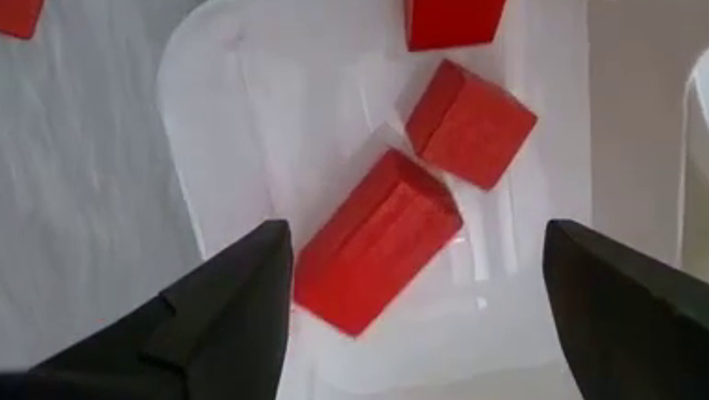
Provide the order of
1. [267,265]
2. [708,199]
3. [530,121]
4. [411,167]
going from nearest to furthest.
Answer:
[267,265] → [708,199] → [530,121] → [411,167]

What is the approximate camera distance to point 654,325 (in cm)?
7.3

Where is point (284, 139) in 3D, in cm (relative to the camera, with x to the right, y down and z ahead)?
(-2.6, -2.2, 22.2)

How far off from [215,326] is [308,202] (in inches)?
6.46

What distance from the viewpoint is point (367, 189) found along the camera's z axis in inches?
8.49

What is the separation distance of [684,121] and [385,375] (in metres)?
0.16

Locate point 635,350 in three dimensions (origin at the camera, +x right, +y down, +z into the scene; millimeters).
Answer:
(35, 19, 77)

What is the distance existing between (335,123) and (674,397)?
0.16m

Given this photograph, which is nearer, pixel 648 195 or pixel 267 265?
pixel 267 265

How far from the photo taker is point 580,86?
21.9 centimetres

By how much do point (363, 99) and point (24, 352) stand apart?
0.591ft

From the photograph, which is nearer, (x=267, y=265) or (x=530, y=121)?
(x=267, y=265)

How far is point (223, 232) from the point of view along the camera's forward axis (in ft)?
0.53

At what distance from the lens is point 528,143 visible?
228 mm

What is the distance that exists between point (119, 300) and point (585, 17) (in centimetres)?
21.2

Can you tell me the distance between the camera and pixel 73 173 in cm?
22.6

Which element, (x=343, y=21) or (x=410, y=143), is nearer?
(x=343, y=21)

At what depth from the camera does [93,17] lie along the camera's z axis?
20.2 centimetres

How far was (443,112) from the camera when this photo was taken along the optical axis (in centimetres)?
19.1

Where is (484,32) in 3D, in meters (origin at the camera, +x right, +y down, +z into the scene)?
(0.044, -0.056, 0.199)

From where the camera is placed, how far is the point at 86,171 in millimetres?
226

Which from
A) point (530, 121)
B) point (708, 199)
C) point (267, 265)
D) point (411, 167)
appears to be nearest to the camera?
point (267, 265)

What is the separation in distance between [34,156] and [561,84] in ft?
0.65
